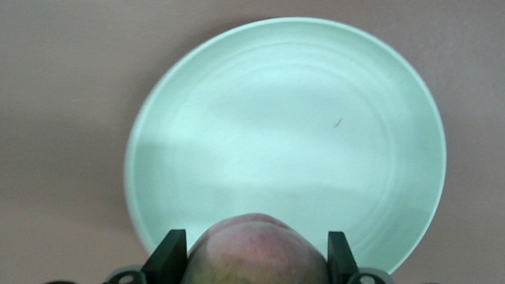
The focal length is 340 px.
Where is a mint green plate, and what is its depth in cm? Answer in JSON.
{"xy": [295, 119], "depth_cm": 24.8}
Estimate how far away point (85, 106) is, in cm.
23.5
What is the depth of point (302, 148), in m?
0.254
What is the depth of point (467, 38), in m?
0.255
